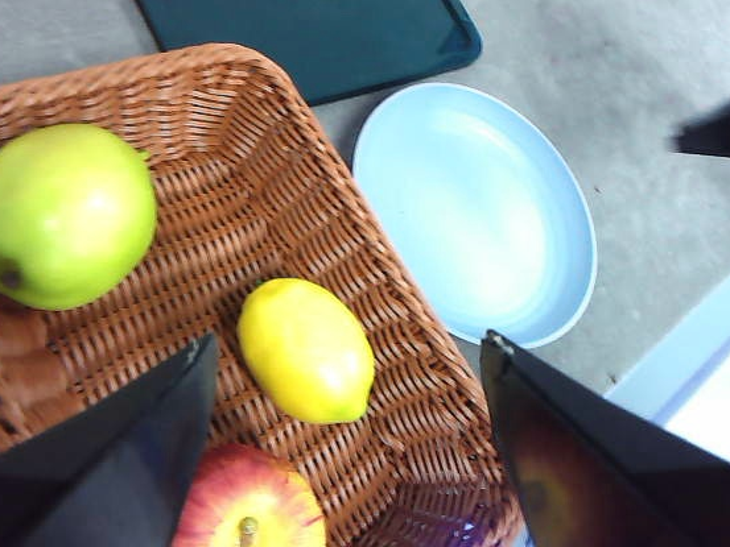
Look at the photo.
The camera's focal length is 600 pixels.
**Which appears later when sweeping across the photo from left to right, the lemon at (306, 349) or the green apple at (60, 210)?**
the lemon

**If you cut the photo vertically between the green apple at (60, 210) and the lemon, would the lemon be on the left-hand piece?**
no

